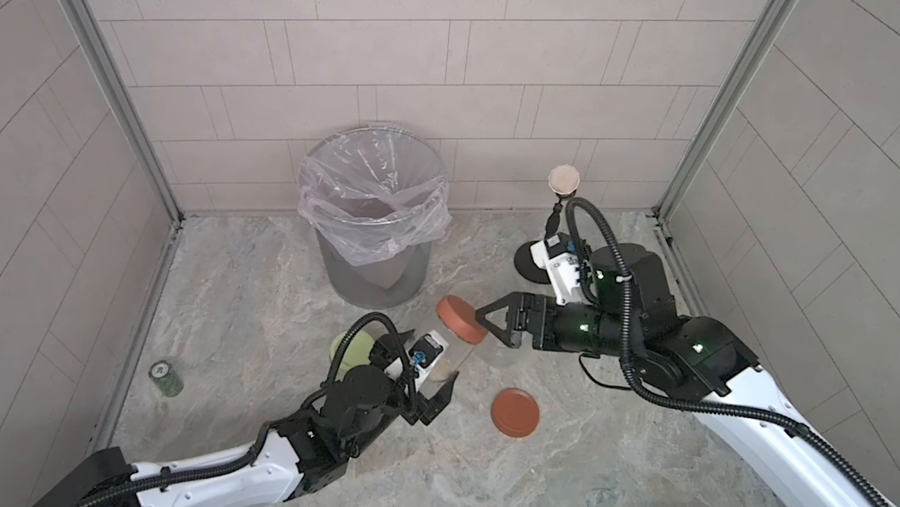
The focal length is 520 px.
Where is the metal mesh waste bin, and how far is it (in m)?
(346, 279), 1.073 m
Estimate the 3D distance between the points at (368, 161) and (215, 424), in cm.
55.3
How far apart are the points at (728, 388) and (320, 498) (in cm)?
61.5
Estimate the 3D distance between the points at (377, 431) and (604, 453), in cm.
44.5
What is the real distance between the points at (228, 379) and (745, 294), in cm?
100.2
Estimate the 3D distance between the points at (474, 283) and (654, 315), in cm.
59.4
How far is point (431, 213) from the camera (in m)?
0.87
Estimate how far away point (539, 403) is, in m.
0.92
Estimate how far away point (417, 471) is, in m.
0.85
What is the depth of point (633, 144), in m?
1.13
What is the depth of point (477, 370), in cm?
96.6
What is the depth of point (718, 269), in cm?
106.7
